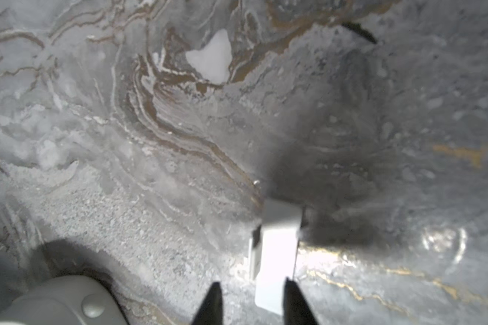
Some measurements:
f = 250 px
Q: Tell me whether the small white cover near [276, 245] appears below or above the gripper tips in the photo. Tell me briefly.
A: The small white cover near [276, 245] appears above the gripper tips in the photo.
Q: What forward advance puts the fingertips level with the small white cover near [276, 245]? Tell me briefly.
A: 2.4 cm along the approach axis.
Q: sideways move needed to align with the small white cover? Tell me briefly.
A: Estimate: 0.9 cm right.
